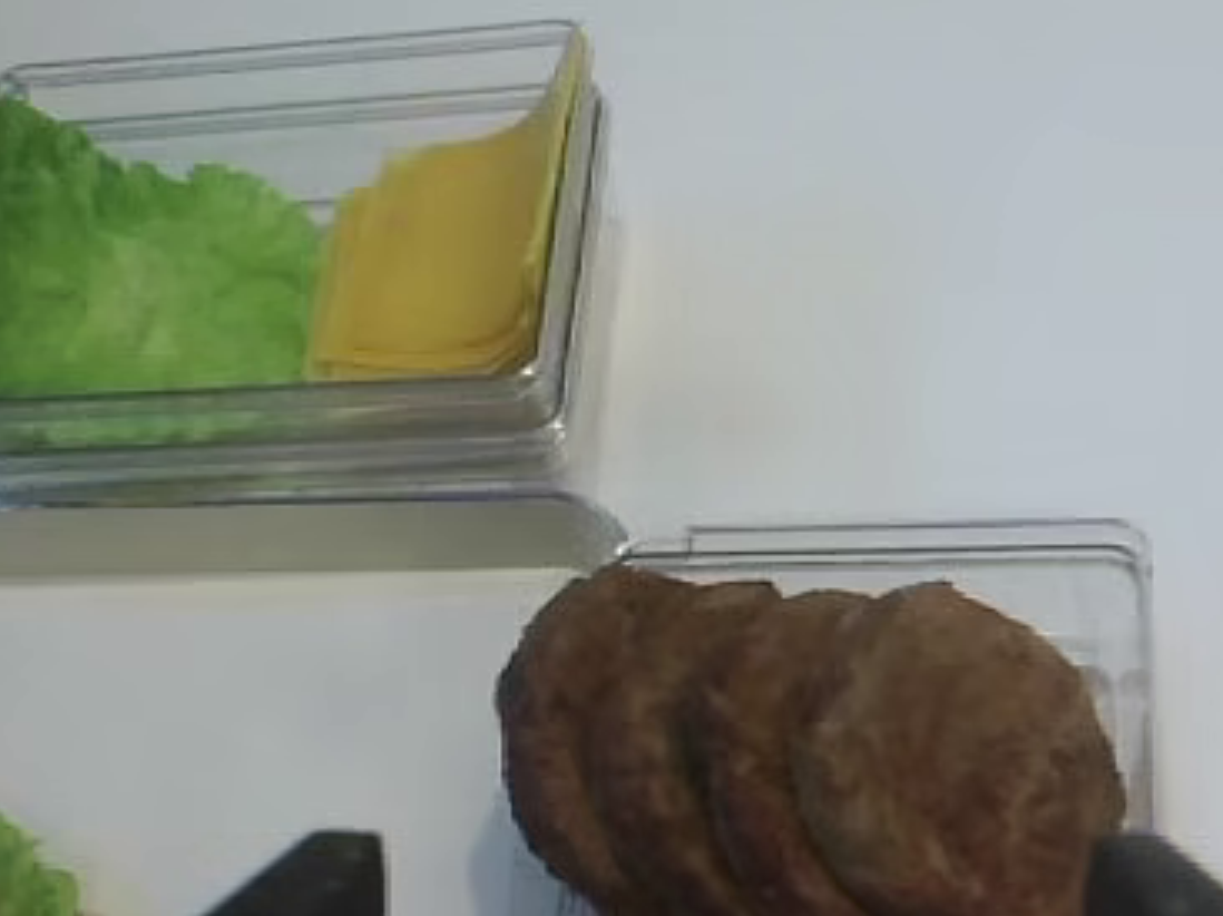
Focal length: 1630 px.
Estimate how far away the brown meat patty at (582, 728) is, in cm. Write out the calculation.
Actual size ≈ 7.5 cm
Edges: (561, 878), (606, 570)
Apparent size = √((606 - 561)² + (878 - 570)²) = 311 px
Distance from the camera = focal length × actual size / apparent size = 1630 × 7.5 / 311 = 39.3 cm
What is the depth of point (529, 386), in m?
0.426
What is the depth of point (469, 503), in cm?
45.2
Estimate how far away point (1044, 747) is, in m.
0.388
